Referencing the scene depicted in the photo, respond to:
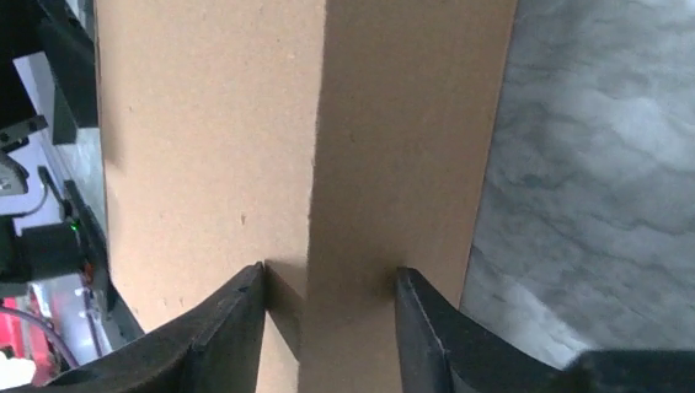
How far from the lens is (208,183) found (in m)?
0.168

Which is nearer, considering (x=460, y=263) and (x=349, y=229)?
(x=349, y=229)

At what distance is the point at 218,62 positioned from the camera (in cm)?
15.3

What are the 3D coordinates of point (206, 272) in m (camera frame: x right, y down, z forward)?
(-0.047, 0.025, 0.179)

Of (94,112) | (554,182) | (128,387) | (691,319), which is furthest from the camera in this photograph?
(94,112)

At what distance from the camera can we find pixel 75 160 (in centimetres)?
64.4

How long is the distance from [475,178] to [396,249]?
0.033 meters

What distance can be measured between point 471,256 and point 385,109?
2.50 inches

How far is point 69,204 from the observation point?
2.155ft

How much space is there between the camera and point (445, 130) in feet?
0.460

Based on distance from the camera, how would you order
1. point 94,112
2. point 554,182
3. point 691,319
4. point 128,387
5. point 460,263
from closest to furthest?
1. point 128,387
2. point 691,319
3. point 554,182
4. point 460,263
5. point 94,112

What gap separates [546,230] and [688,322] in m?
0.040

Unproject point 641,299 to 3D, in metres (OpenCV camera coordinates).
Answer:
(0.070, 0.025, 0.126)

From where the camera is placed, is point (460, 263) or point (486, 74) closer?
point (486, 74)

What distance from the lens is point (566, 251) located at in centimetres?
14.0

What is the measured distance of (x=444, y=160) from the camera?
5.66 inches

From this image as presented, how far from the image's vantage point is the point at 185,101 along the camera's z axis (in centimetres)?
17.6

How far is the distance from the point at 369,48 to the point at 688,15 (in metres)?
0.067

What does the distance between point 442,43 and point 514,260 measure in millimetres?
66

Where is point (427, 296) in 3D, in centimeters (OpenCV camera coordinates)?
(1.7, 2.1, 11.3)

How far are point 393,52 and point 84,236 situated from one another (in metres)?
0.578

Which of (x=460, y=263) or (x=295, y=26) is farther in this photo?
(x=460, y=263)

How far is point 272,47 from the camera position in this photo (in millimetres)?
127
